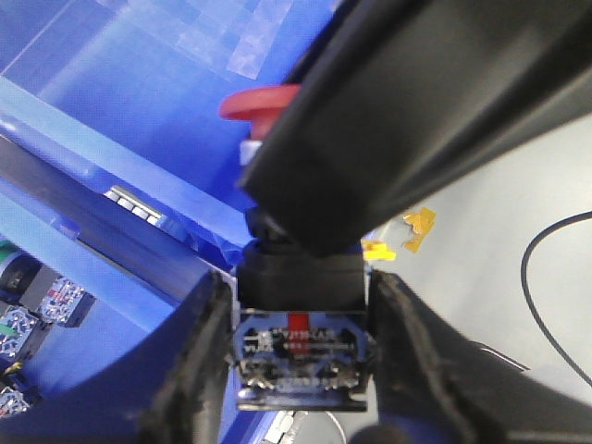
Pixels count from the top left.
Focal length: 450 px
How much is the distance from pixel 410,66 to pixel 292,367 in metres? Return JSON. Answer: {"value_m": 0.073}
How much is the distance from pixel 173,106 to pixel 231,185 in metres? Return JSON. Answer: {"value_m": 0.095}
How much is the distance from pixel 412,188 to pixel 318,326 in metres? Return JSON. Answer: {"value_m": 0.044}
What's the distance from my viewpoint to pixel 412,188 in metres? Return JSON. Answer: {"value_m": 0.081}
